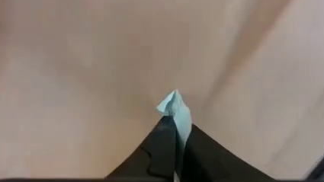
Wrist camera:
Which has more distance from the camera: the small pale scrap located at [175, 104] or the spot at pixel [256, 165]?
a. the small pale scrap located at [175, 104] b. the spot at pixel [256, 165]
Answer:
b.
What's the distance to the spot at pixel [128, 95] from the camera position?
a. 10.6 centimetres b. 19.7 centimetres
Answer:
a.
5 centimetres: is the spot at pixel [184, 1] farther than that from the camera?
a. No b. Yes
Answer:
b.
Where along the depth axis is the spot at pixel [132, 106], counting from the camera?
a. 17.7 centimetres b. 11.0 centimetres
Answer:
b.
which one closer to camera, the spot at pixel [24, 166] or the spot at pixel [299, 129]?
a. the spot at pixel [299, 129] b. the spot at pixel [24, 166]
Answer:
b.
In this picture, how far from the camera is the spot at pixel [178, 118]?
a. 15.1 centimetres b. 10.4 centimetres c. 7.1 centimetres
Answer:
b.
